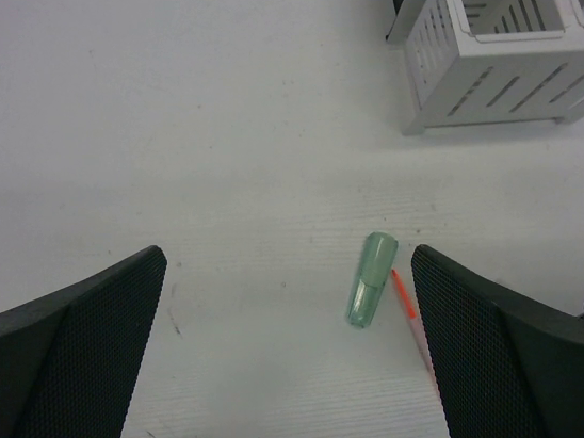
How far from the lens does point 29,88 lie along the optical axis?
401mm

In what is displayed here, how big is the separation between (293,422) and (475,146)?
309 mm

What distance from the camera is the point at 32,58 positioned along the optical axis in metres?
0.409

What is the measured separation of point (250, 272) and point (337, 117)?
0.173 meters

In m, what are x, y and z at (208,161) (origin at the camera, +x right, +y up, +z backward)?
(-0.078, 0.054, -0.393)

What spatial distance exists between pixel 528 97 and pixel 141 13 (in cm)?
38.7

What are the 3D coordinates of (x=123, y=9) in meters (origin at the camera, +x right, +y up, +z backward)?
(-0.175, 0.218, -0.428)

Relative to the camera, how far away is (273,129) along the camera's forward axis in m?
0.404

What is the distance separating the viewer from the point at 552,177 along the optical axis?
0.406 meters

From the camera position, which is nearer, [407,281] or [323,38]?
[407,281]

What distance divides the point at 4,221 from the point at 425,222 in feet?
1.244

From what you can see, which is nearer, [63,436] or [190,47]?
[63,436]

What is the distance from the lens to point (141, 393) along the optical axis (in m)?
0.342

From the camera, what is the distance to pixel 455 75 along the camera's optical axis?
12.16 inches

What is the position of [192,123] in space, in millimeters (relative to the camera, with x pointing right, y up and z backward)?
(-96, 93, -401)

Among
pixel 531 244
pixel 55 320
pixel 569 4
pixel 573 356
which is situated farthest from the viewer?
pixel 531 244

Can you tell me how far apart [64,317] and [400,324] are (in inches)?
12.44

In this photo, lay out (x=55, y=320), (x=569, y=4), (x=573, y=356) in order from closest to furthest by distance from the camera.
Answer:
1. (x=573, y=356)
2. (x=55, y=320)
3. (x=569, y=4)

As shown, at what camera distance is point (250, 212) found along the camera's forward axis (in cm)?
38.3

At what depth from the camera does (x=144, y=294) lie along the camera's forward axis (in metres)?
0.137

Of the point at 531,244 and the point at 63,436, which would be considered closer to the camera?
the point at 63,436

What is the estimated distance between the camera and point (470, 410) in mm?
101

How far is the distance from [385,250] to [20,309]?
0.306m
